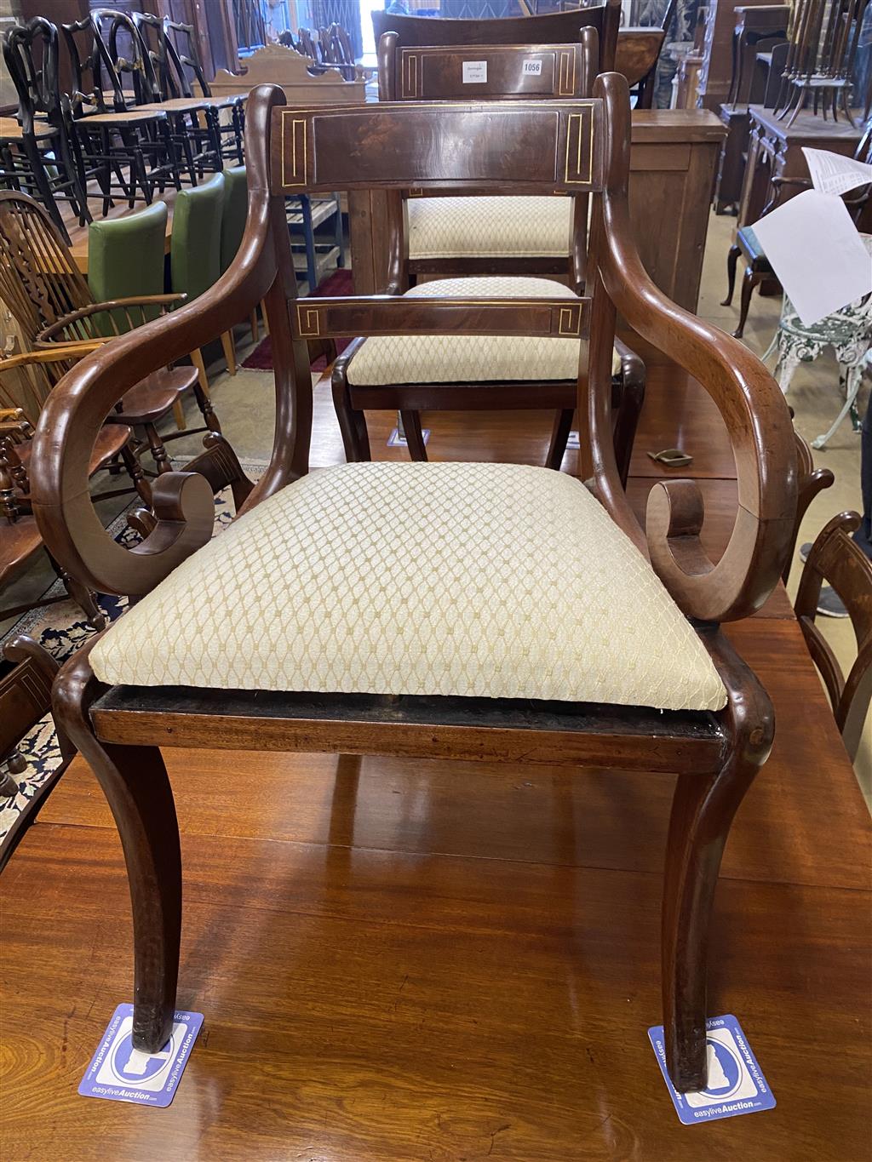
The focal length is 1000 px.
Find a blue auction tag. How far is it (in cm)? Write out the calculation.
Location: (722, 1075)
Edges: (662, 1025), (754, 1112)
Span in pixels = √((754 − 662)² + (1112 − 1025)²) = 127 px
Physical span ≈ 10.4 cm
Distance from the camera = focal length × physical span ÷ span in pixels = 1000 × 10.4 ÷ 127 = 81.9 cm
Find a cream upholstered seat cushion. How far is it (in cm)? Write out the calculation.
Location: (421, 598)
Edges: (128, 611), (672, 602)
Span in pixels = √((672 − 128)² + (611 − 602)²) = 544 px
Physical span ≈ 39.5 cm
Distance from the camera = focal length × physical span ÷ span in pixels = 1000 × 39.5 ÷ 544 = 72.6 cm
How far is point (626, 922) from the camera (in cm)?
93.8
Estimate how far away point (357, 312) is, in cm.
104.7
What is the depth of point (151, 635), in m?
0.722
